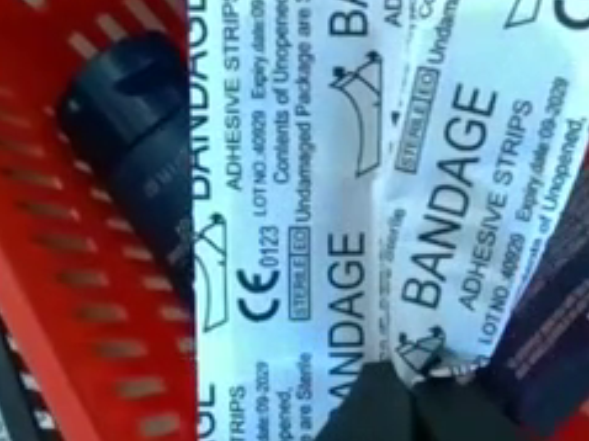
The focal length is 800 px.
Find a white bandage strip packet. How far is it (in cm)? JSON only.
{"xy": [405, 33], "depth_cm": 9.6}
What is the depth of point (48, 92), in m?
0.157
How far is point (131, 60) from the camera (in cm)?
14.6
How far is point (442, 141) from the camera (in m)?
0.097
